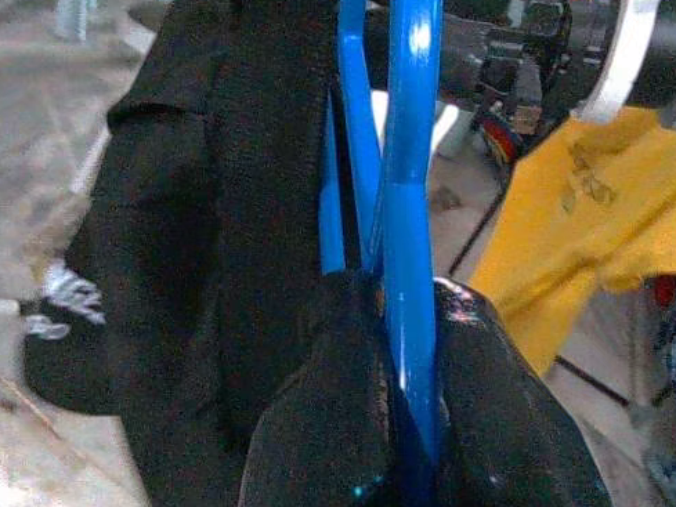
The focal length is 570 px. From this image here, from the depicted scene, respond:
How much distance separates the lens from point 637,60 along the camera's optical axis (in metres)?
0.20

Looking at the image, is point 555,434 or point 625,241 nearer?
point 555,434

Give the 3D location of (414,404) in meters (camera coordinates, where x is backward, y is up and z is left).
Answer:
(-0.067, -0.018, -0.009)

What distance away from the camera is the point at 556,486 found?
0.06 metres

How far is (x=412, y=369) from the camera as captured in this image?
2.70 inches

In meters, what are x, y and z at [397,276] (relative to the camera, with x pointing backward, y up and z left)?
(-0.075, -0.003, -0.008)

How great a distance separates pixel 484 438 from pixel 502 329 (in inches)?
0.83

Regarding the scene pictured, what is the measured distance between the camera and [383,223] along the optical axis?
8.0cm

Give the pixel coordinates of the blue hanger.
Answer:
[407, 171]

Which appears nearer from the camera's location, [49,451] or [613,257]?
[613,257]

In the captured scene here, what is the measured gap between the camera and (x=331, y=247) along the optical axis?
13.5cm

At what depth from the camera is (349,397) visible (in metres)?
0.06

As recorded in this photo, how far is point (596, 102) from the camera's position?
0.21 metres

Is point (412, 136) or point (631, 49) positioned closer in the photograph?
point (412, 136)

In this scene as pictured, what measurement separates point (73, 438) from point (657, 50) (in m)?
0.88

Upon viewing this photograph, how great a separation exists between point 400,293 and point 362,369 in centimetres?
1.2

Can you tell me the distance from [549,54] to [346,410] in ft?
0.61

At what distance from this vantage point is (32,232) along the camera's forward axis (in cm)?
104.5
